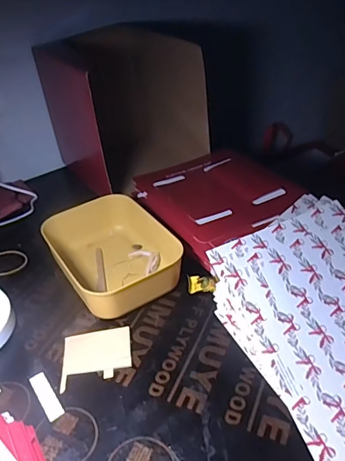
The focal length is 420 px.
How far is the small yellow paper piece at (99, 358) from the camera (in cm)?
47.9
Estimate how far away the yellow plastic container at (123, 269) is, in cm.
58.2
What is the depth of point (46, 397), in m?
0.441
